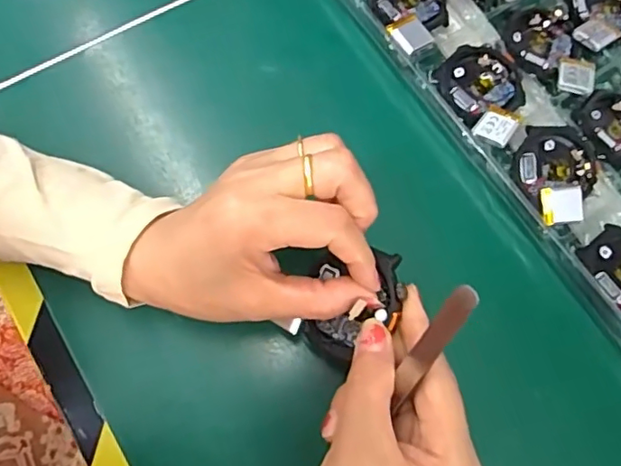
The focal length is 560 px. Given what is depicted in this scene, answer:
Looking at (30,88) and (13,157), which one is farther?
(30,88)

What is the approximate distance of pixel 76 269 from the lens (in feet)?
0.888

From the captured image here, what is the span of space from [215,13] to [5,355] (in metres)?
0.319

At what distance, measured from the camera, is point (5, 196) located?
0.888 feet

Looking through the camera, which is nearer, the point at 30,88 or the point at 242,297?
the point at 242,297

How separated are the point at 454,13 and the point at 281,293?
23.4 cm

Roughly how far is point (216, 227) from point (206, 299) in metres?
0.037

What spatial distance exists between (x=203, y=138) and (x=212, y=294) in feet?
0.452

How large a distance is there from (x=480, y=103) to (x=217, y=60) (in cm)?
16.7

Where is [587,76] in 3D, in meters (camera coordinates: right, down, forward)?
(0.170, -0.096, 0.334)

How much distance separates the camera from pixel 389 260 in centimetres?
24.6

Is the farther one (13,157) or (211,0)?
(211,0)

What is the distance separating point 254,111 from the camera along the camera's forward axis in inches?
13.84

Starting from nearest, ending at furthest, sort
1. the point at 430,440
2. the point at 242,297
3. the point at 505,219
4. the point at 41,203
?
the point at 430,440 < the point at 242,297 < the point at 41,203 < the point at 505,219

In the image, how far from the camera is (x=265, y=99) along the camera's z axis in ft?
1.156

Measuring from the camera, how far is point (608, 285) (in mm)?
311

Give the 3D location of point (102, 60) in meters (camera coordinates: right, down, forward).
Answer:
(-0.129, -0.107, 0.354)

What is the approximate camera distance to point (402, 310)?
242 mm

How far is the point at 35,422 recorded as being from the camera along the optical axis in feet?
1.442

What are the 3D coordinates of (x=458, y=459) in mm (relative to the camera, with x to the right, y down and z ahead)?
(57, 88, 213)

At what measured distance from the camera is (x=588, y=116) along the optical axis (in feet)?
1.118

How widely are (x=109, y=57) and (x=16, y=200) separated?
0.418ft

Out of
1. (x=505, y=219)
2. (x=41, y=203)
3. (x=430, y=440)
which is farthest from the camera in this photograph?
(x=505, y=219)
